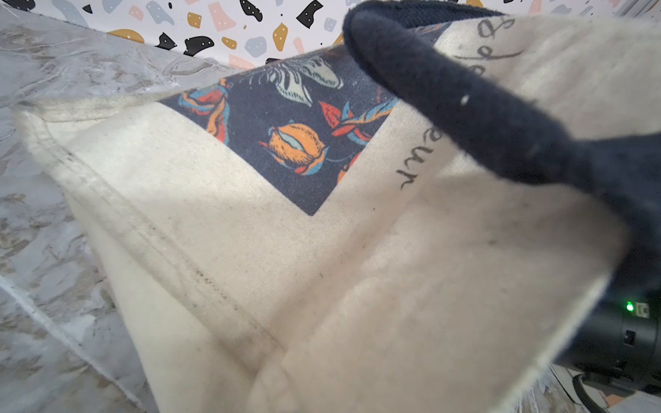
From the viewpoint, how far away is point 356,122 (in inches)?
5.98

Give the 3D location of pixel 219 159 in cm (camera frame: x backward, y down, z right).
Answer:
(-12.7, -2.0, -5.1)

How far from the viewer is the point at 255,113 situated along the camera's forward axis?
142 mm

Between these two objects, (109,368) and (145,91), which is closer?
(109,368)

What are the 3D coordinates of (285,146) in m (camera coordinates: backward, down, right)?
(-0.140, -0.027, -0.023)

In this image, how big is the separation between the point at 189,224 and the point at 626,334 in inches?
8.42

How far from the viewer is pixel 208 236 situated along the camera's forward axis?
11.3 cm

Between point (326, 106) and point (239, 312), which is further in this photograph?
point (326, 106)

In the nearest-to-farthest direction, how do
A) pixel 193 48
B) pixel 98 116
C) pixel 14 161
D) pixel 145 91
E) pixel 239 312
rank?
pixel 239 312 < pixel 98 116 < pixel 14 161 < pixel 145 91 < pixel 193 48

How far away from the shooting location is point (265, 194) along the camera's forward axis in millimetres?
129

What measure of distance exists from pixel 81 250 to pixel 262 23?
44.2 centimetres

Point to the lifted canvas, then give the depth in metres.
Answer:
[295,270], 0.117 metres

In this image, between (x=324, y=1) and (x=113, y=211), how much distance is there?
1.708 feet

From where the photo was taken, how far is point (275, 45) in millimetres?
528

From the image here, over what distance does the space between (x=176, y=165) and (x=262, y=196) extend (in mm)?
39

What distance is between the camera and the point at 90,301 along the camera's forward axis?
188 mm

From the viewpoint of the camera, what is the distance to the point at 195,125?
0.131m

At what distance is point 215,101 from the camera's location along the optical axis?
0.456ft
